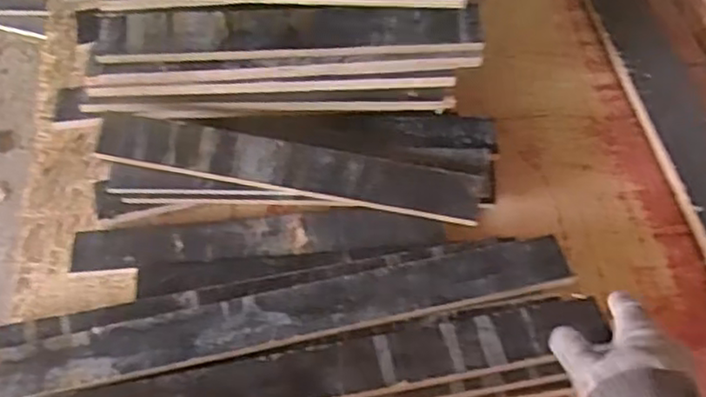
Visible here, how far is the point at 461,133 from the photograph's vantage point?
70.4 cm

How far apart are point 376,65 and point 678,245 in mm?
358

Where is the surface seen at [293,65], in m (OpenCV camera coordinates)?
(-0.059, -0.132, 0.674)

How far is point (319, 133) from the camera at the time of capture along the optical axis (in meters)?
0.693

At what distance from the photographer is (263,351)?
0.580 metres

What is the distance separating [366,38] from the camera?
67.3cm

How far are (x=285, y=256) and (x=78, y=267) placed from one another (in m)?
0.207

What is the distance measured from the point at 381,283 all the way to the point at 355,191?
3.90 inches

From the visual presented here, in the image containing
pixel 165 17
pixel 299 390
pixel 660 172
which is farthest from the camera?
pixel 660 172

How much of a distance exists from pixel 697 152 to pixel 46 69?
771 mm

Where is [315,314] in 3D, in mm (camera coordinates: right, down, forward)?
(-34, 103, 599)

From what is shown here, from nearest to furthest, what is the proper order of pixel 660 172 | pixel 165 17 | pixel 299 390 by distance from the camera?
pixel 299 390
pixel 165 17
pixel 660 172

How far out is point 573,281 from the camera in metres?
0.640

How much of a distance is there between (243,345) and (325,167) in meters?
0.190

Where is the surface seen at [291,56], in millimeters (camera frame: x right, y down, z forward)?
(-61, -140, 671)

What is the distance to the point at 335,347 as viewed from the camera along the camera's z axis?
1.920 feet

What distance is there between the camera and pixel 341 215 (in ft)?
2.305

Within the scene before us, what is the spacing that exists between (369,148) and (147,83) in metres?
0.232

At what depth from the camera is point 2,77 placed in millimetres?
1741

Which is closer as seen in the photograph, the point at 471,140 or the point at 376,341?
the point at 376,341

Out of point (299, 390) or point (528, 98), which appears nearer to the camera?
point (299, 390)

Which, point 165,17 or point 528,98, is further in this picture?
point 528,98

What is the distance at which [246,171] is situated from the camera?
2.177ft
